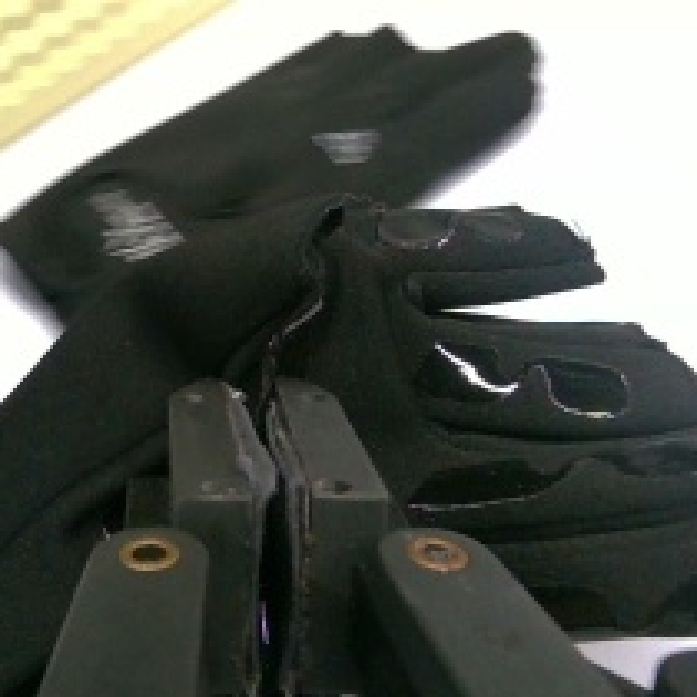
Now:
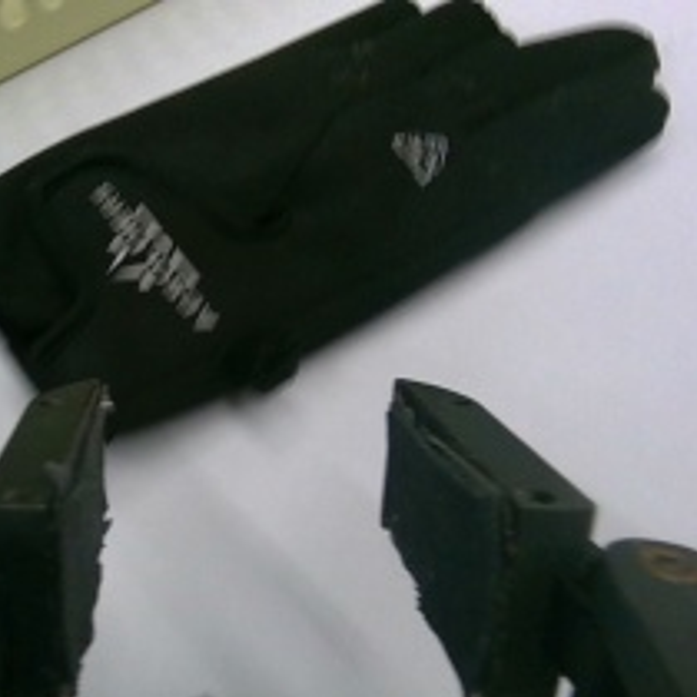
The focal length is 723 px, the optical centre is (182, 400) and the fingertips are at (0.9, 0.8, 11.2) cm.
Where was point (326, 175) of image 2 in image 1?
[273, 168]
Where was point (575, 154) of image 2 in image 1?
[467, 133]
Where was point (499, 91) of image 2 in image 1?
[406, 93]
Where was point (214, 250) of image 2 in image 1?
[191, 228]
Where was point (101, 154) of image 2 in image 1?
[107, 171]
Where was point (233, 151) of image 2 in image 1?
[206, 158]
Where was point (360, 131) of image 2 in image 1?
[299, 134]
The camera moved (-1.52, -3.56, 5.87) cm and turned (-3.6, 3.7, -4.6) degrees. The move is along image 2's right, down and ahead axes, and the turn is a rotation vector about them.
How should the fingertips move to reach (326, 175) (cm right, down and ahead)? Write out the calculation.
Match in image 1: (273, 168)
Lens distortion: small
Corrected for the turn = (273, 168) rotated by (3.6, -3.7, 4.6) degrees = (248, 125)
Shift in x = 248 - 326 = -78 px
Pixels from centre = 248 - 182 = 66 px
Depth = (focal length × move right - pixels from centre × move ahead) / shift = (723 × (-1.52) - 66 × 5.87) / (-78) = (-1098.96 - 387.42) / (-78) = -1486.38 / (-78) = 19.1 cm
Right of the camera = (x - centre x) × depth / focal length = (326 - 182) × 19.1 / 723 = 3.8 cm
Down from the camera = (y - centre y) × depth / focal length = (175 - 400) × 19.1 / 723 = -5.9 cm
Offset = (right, down, depth) - fingertips = (3.8, -5.9, 19.1) - (0.9, 0.8, 11.2) = (2.9, -6.7, 7.9) cm
Would closing now pinch that exact spot? no
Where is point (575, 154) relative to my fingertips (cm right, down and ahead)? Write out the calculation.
Match in image 1: (467, 133)
Lens distortion: small
Corrected for the turn = (467, 133) rotated by (3.6, -3.7, 4.6) degrees = (443, 109)
Shift in x = 443 - 575 = -132 px
Pixels from centre = 443 - 182 = 261 px
Depth = (focal length × move right - pixels from centre × move ahead) / shift = (723 × (-1.52) - 261 × 5.87) / (-132) = (-1098.96 - 1532.07) / (-132) = -2631.03 / (-132) = 19.9 cm
Right of the camera = (x - centre x) × depth / focal length = (575 - 182) × 19.9 / 723 = 10.8 cm
Down from the camera = (y - centre y) × depth / focal length = (154 - 400) × 19.9 / 723 = -6.8 cm
Offset = (right, down, depth) - fingertips = (10.8, -6.8, 19.9) - (0.9, 0.8, 11.2) = (9.9, -7.6, 8.7) cm
Would closing now pinch that exact spot? no
